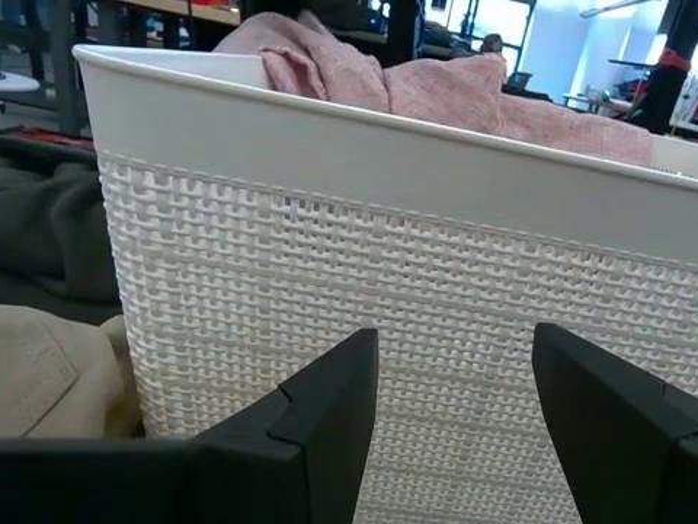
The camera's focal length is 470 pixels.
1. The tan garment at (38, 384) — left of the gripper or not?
yes
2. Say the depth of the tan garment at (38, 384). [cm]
around 14.8 cm
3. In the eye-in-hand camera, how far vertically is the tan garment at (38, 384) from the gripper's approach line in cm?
down: 3.1 cm
